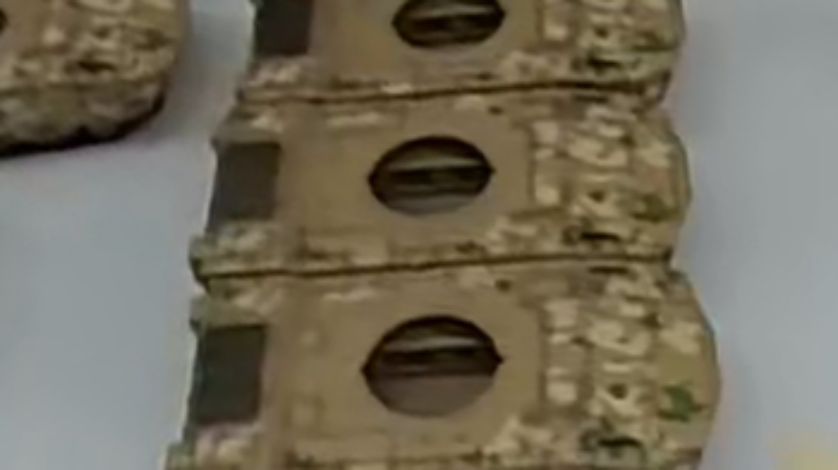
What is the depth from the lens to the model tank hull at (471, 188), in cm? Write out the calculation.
Edges: (210, 197), (689, 169)
Actual size parallel to the image plane ≈ 10.0 cm
Size in the image = √((689 − 210)² + (197 − 169)²) = 480 px
Focal length ≈ 1710 px
Depth = focal length × actual size ÷ size in the image = 1710 × 10.0 ÷ 480 = 35.6 cm
